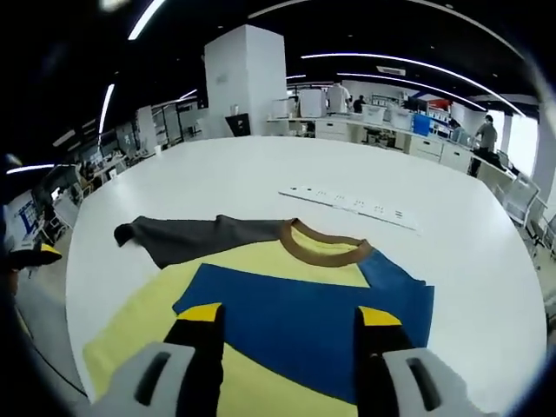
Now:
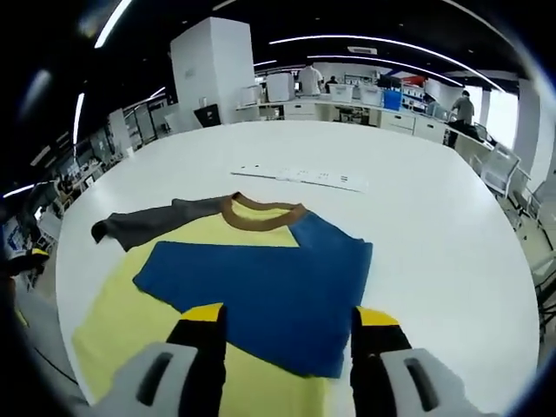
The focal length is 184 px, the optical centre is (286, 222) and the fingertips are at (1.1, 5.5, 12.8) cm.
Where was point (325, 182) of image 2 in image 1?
[381, 216]
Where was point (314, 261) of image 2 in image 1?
[381, 302]
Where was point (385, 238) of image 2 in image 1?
[440, 280]
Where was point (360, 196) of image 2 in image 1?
[415, 235]
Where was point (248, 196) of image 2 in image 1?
[308, 225]
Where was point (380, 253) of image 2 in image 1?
[437, 295]
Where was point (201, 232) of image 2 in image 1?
[257, 260]
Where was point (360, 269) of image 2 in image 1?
[424, 313]
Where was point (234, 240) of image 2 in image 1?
[297, 274]
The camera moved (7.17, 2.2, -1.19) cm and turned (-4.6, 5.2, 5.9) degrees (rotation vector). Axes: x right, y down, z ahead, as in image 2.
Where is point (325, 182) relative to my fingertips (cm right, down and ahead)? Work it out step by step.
Match in image 1: (381, 216)
Lens distortion: too large to triangulate
Depth ≈ 33.2 cm
Right of the camera ≈ 7.2 cm
Down from the camera ≈ -7.3 cm
From the fingertips = (right, down, depth) - fingertips = (7.2, -7.3, 33.2) - (1.1, 5.5, 12.8) = (6.1, -12.8, 20.4) cm
Between the fingers? no
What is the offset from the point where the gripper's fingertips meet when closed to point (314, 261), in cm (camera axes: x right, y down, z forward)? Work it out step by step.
Match in image 1: (381, 302)
Lens distortion: too large to triangulate
Depth ≈ 20.0 cm
Right of the camera ≈ 3.0 cm
Down from the camera ≈ 4.4 cm
From the fingertips = (right, down, depth) - fingertips = (3.0, 4.4, 20.0) - (1.1, 5.5, 12.8) = (1.9, -1.1, 7.2) cm
Between the fingers? no
